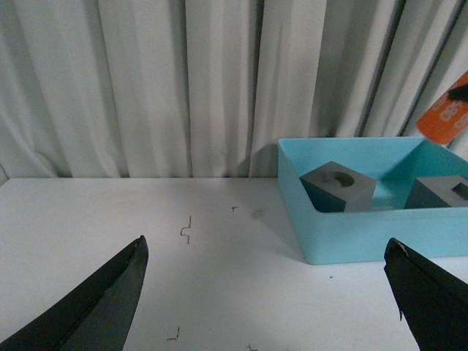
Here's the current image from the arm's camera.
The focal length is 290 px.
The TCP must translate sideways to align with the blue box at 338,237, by 13.3 centimetres right.
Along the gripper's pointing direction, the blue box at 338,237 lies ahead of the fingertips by 22.4 centimetres.
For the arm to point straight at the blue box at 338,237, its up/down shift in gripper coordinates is 19.5 centimetres down.
